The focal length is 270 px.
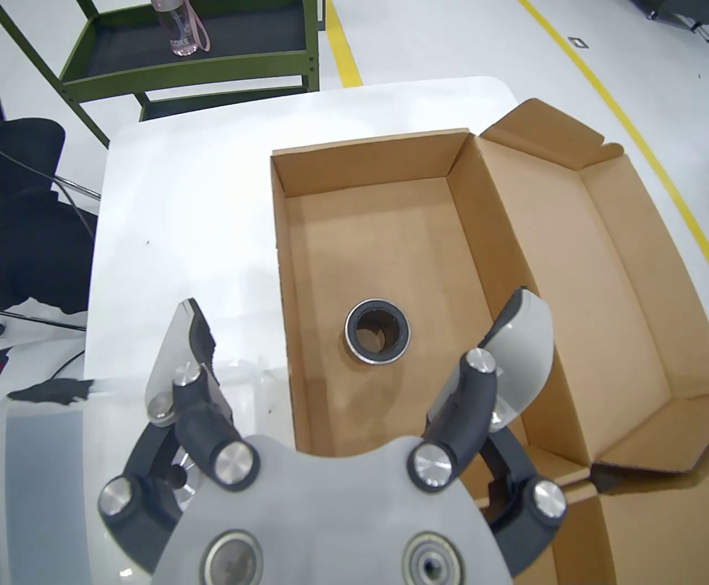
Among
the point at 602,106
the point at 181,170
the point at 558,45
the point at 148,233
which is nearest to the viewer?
the point at 148,233

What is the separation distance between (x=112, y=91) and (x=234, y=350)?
77.4 centimetres

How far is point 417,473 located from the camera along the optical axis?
2.10 inches

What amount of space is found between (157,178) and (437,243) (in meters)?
0.357

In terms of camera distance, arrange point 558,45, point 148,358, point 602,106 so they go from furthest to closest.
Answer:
point 558,45
point 602,106
point 148,358

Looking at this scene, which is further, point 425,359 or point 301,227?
point 301,227

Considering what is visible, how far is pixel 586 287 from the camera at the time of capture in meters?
0.237

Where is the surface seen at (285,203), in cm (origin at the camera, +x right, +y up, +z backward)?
(-7.0, 8.7, -30.6)

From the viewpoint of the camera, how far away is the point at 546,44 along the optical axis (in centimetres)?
128.7

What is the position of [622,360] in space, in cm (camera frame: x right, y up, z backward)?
(25.2, -7.5, -21.7)

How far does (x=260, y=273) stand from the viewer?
0.289m

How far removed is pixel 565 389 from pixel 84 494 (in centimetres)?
43.0

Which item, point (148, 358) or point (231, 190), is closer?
point (148, 358)

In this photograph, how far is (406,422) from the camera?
23.9cm

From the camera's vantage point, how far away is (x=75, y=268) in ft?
1.143

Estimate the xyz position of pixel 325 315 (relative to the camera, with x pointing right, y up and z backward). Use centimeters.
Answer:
(-2.1, -3.8, -27.1)

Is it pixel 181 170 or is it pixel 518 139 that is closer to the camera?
pixel 518 139

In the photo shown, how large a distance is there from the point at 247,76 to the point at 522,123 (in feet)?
2.180

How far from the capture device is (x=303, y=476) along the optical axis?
55mm

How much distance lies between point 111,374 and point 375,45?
162.9cm

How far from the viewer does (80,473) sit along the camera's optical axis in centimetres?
22.3

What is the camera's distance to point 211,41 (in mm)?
685

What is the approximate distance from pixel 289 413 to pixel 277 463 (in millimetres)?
209
